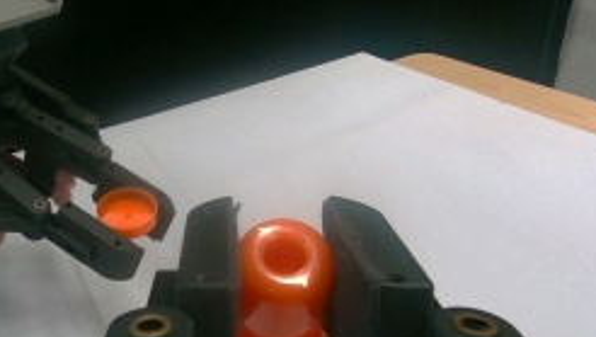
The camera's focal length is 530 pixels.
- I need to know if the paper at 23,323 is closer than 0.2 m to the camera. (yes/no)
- no
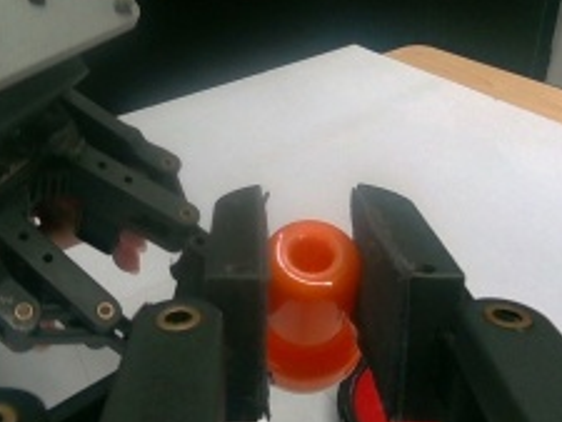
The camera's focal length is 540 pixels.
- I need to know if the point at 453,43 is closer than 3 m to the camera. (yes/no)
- yes
